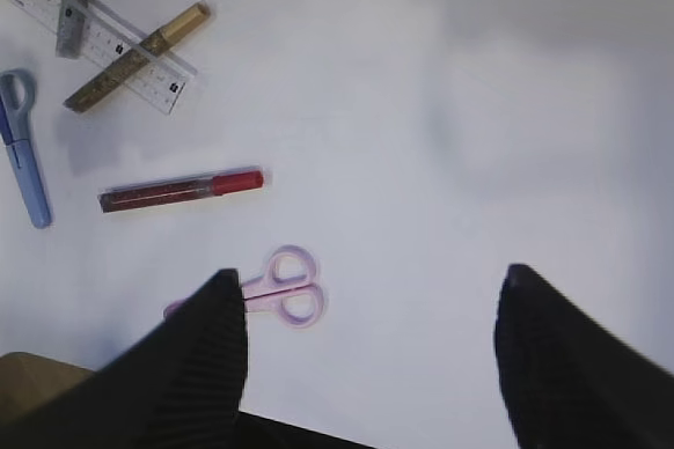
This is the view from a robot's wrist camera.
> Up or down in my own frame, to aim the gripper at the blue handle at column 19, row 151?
It's down.
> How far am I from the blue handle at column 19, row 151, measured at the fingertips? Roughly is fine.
I'd put it at 17 inches.
